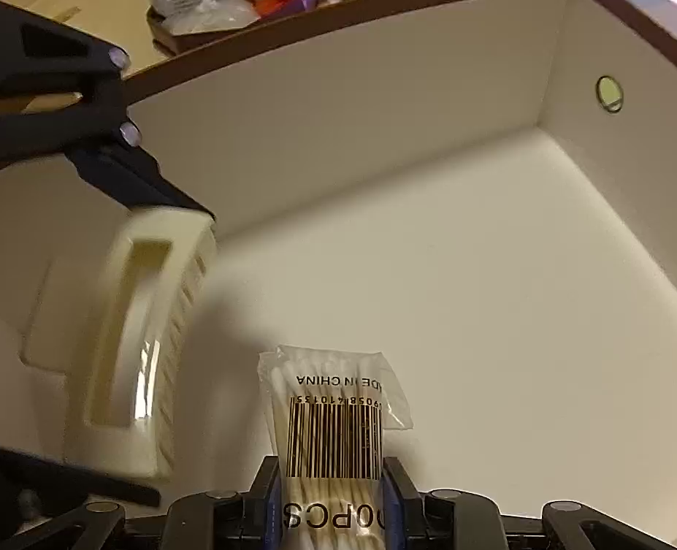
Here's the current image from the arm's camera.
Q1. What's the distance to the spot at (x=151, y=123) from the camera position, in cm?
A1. 20.8

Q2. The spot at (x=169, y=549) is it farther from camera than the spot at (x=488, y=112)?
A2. No.

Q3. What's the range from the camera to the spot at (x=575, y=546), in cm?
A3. 6.5

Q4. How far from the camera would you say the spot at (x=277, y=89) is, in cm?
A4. 22.4

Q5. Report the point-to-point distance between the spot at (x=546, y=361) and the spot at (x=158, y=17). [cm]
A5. 92.8

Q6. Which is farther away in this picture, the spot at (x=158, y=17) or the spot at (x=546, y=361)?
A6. spot at (x=158, y=17)

